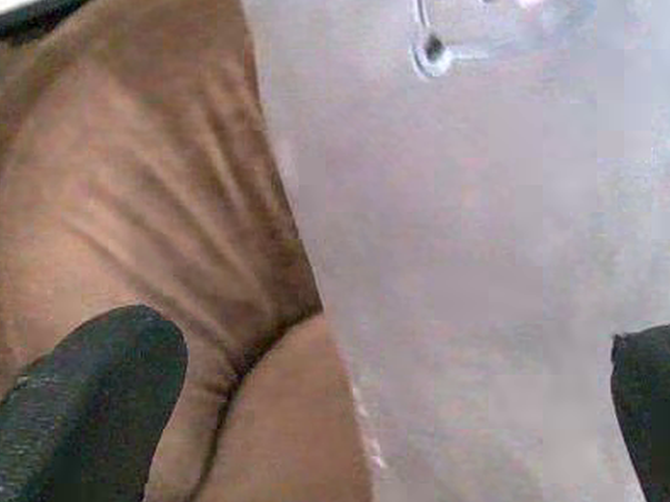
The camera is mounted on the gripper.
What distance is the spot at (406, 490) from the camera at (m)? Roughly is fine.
0.47m
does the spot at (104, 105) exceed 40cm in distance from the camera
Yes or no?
yes
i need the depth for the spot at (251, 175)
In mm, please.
689mm
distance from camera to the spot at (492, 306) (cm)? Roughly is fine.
36cm
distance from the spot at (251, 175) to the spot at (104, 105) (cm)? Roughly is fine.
15cm
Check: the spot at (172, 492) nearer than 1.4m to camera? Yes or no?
yes
